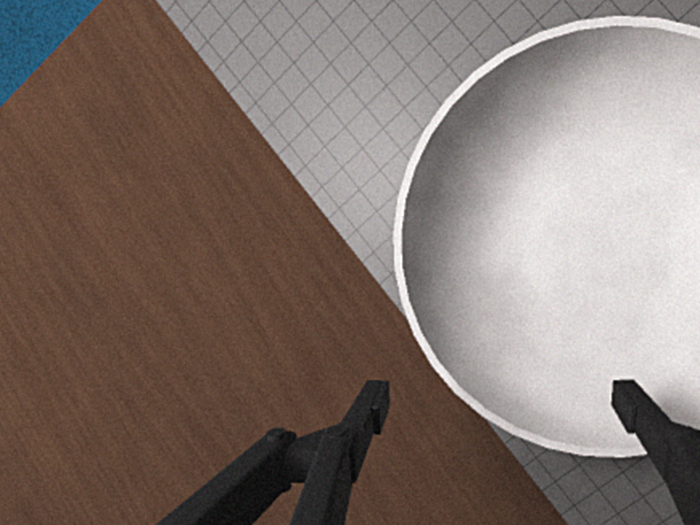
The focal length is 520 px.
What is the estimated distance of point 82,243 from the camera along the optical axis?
12.53 inches

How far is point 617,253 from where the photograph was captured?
19.5cm

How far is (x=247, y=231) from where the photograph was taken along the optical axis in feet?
0.904

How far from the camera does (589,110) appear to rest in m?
0.192

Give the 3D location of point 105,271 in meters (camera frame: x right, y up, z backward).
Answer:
(-0.122, -0.007, -0.312)

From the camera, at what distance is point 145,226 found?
0.301m

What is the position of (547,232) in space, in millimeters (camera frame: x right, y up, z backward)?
(84, 13, -208)

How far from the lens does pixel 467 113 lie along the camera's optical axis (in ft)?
0.630

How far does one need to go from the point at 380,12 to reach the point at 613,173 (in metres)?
0.128

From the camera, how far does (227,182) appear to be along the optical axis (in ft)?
0.920

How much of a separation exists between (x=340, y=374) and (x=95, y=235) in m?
0.154

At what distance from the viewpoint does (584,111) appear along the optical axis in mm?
193
